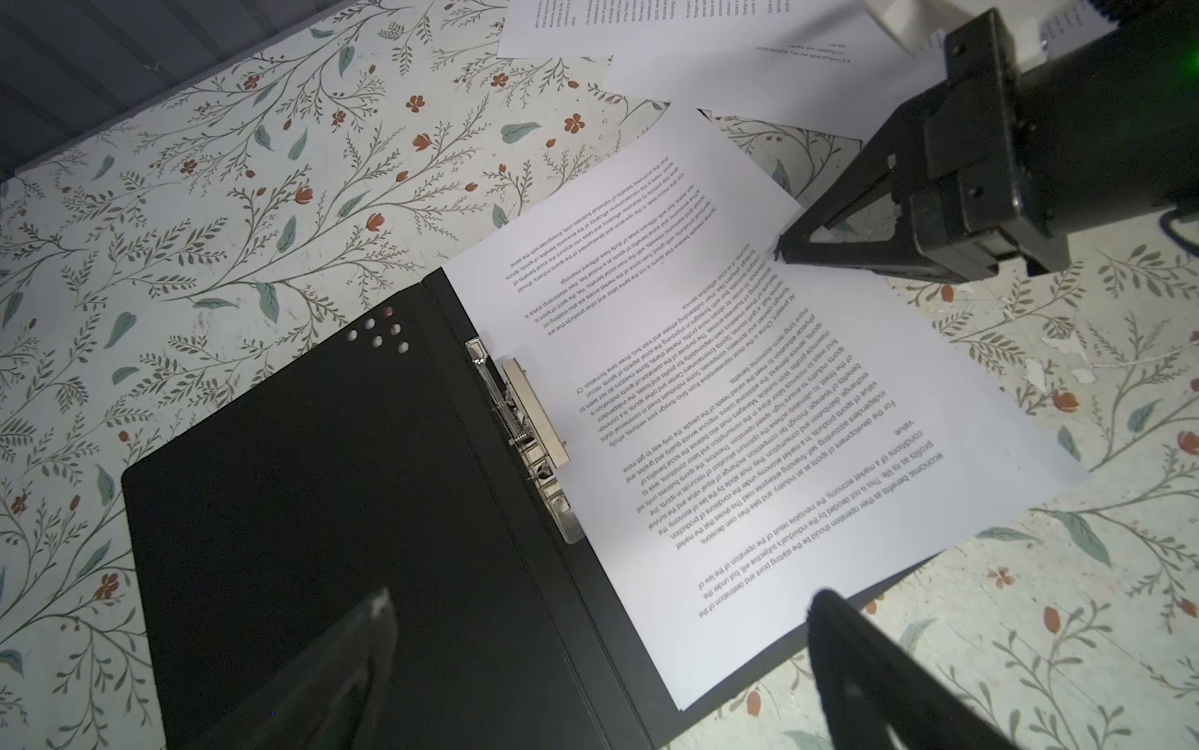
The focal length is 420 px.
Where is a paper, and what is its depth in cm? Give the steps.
Location: (793, 446)
Endpoints: (627, 147), (876, 582)
Size in the image = sqrt((876 - 627)**2 + (582 - 147)**2) = 501 px
Actual size ~ 30.4 cm
Distance from the camera = focal length * actual size / size in the image = 420 * 30.4 / 501 = 25.5 cm
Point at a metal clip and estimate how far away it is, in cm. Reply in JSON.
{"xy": [534, 441], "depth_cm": 26.4}
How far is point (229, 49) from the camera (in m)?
0.43
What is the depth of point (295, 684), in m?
0.07
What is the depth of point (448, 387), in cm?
28.2
